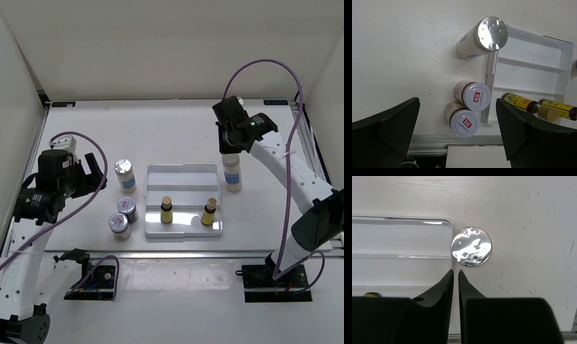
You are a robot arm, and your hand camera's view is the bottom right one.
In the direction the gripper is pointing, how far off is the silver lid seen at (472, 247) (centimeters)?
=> Close to 16.0cm.
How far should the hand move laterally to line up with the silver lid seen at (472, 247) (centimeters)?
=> Something like 3.0cm right.
